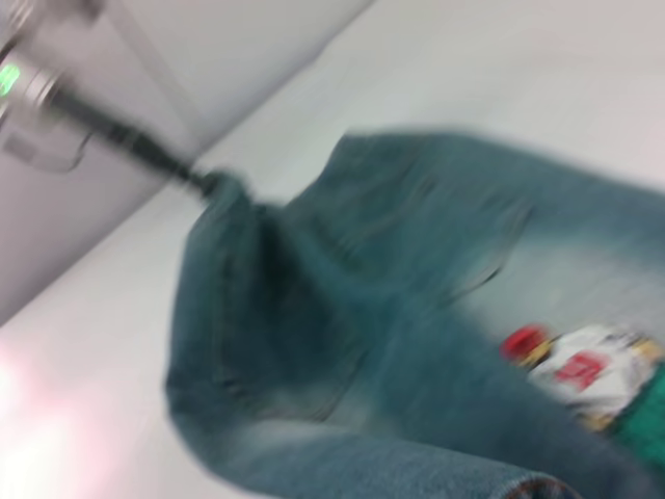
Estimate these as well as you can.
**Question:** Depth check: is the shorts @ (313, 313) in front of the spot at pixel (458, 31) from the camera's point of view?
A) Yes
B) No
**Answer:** A

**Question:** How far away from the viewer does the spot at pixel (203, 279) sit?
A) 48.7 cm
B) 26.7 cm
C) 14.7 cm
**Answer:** A

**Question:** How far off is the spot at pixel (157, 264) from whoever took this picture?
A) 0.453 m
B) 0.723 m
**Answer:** B

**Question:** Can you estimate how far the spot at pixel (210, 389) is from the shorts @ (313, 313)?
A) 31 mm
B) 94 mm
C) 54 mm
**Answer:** B

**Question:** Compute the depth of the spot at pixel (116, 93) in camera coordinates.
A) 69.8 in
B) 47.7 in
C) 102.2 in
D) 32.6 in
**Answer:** D

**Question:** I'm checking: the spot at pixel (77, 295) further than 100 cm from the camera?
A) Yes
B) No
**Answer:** B

